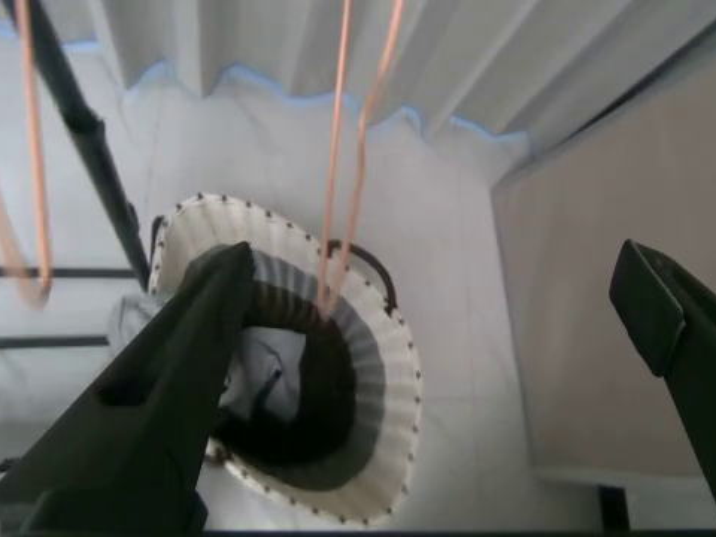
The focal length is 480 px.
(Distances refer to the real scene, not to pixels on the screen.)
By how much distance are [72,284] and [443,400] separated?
0.88 m

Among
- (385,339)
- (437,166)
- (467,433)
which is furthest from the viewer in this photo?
(437,166)

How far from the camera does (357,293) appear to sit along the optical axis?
0.80 metres

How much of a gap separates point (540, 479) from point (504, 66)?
1074 millimetres

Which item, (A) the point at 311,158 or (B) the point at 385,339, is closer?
(B) the point at 385,339

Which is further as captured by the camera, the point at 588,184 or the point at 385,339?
the point at 588,184

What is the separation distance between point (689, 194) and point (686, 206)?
0.92 inches

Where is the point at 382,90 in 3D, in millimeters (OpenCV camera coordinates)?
(64, -460, 1243)

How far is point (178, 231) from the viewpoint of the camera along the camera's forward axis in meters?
0.74

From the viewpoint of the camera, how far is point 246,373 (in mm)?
1059

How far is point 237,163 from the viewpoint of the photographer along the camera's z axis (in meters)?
1.24

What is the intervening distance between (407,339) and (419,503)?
60.1 centimetres

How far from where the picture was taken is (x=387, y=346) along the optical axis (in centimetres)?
82.2

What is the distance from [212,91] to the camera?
4.150ft

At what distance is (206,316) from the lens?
0.547 ft

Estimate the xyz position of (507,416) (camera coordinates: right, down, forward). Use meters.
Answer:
(0.396, 0.392, 1.250)

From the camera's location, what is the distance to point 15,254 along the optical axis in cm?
102.3

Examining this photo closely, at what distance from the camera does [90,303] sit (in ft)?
3.46

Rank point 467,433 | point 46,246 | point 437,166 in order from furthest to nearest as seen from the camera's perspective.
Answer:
1. point 437,166
2. point 467,433
3. point 46,246

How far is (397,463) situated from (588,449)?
58.2cm

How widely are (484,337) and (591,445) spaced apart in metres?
0.37

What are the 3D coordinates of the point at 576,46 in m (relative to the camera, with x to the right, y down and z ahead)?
(0.529, -0.538, 1.125)

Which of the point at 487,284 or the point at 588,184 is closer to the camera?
the point at 588,184
